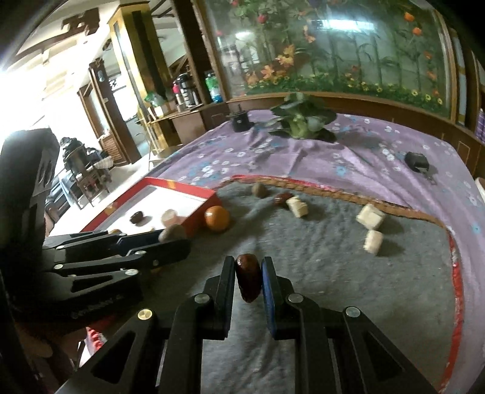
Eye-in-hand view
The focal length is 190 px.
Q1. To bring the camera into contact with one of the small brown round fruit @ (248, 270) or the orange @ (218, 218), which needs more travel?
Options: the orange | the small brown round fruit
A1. the orange

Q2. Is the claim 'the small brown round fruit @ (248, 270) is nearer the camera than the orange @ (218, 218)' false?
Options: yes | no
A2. no

